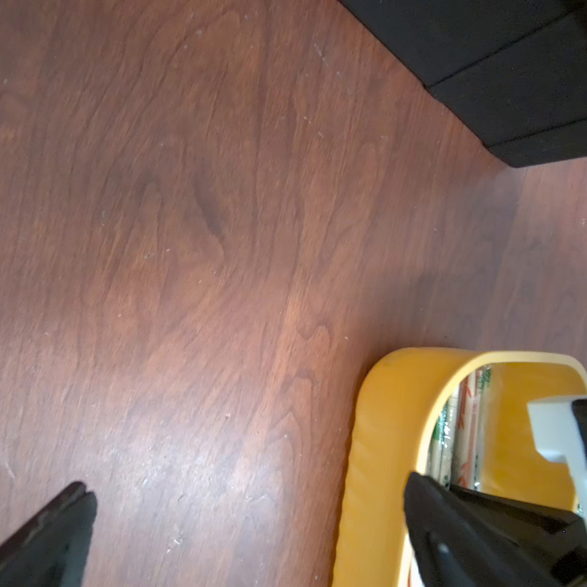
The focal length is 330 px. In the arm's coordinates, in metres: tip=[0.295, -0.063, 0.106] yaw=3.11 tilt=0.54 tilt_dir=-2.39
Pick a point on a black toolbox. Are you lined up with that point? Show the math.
Black toolbox: at (565, 78)
Going straight down, the gripper lands at: (187, 380)
Error right in the picture ≈ 0.183 m
Error up in the picture ≈ 0.149 m
Picture right, in the arm's axes = (cos(yaw), sin(yaw)) = (cos(3.11), sin(3.11)) = (-1.000, 0.032)
Picture up, in the arm's axes = (-sin(yaw), cos(yaw)) = (-0.032, -1.000)
Move = error right · picture right + error up · picture up = 0.183 · (-1.000, 0.032) + 0.149 · (-0.032, -1.000) = (-0.188, -0.143) m
Goal = tip + move = (0.295, -0.063) + (-0.188, -0.143) = (0.107, -0.206) m
Distance to move = √((-0.188)² + (-0.143)²) = 0.236 m
Lined up (within 0.02 m)? 0.236 ≥ 0.02, so no
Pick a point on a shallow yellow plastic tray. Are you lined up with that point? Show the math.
Shallow yellow plastic tray: at (409, 384)
Going straight down, the gripper lands at: (187, 380)
Error right in the picture ≈ 0.116 m
Error up in the picture ≈ -0.004 m
Picture right, in the arm's axes = (cos(yaw), sin(yaw)) = (cos(3.11), sin(3.11)) = (-1.000, 0.032)
Picture up, in the arm's axes = (-sin(yaw), cos(yaw)) = (-0.032, -1.000)
Move = error right · picture right + error up · picture up = 0.116 · (-1.000, 0.032) + (-0.004) · (-0.032, -1.000) = (-0.116, 0.008) m
Goal = tip + move = (0.295, -0.063) + (-0.116, 0.008) = (0.179, -0.055) m
Distance to move = √((-0.116)² + 0.008²) = 0.116 m
Lined up (within 0.02 m)? 0.116 ≥ 0.02, so no
